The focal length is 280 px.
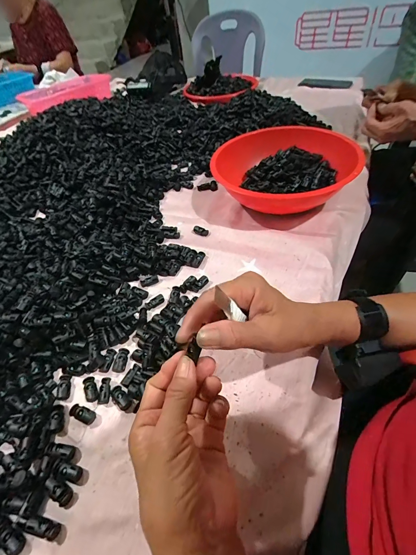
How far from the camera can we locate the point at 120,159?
57.0 centimetres

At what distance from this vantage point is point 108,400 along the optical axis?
31.5 cm

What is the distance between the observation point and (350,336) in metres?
0.29

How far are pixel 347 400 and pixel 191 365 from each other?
0.694 ft

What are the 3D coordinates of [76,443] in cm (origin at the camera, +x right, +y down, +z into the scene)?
(-13.6, 17.1, 29.2)

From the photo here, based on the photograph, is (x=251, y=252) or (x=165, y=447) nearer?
(x=165, y=447)

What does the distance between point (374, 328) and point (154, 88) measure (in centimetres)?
102.8

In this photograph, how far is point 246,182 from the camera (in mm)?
536

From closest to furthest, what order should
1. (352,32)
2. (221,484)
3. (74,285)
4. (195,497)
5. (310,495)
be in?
1. (195,497)
2. (221,484)
3. (310,495)
4. (74,285)
5. (352,32)

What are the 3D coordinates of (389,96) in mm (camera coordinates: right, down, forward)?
(356, -356, 555)

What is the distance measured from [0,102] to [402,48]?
1.86 meters

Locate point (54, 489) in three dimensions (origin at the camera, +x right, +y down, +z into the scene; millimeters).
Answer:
(-142, 195, 261)

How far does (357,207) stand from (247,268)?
0.25 m

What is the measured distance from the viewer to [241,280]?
24.9 cm

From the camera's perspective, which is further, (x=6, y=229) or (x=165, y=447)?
(x=6, y=229)

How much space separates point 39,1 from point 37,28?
0.10m

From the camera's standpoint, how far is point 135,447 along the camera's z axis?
0.21 metres

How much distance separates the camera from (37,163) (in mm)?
622

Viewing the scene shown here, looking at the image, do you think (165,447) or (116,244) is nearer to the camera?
(165,447)

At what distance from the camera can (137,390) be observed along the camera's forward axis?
31.0 centimetres

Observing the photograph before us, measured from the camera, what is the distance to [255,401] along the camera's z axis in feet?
0.98

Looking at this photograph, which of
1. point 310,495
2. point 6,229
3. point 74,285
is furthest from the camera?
point 6,229

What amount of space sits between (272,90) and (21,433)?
1073mm
